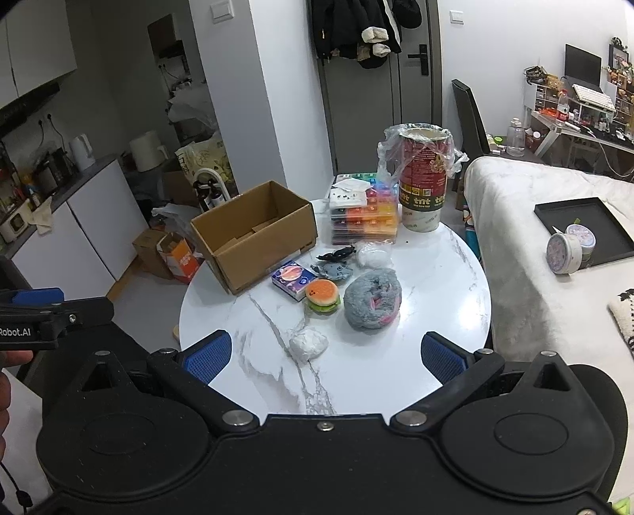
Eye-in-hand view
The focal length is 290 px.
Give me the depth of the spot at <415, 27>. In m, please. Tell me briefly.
The spot at <415, 27> lies at roughly 1.272 metres from the camera.

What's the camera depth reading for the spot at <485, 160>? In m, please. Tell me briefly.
In camera coordinates, the spot at <485, 160> has a depth of 1.295 metres.

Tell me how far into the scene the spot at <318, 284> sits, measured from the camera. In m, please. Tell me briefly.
The camera is separated from the spot at <318, 284> by 0.469 metres.

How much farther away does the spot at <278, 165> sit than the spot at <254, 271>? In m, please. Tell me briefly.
The spot at <278, 165> is farther from the camera than the spot at <254, 271> by 0.670 metres.

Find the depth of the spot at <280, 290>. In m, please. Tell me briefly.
From where the picture was taken, the spot at <280, 290> is about 0.513 metres away.

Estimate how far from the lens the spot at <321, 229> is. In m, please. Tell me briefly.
From where the picture was taken, the spot at <321, 229> is about 0.635 metres away.

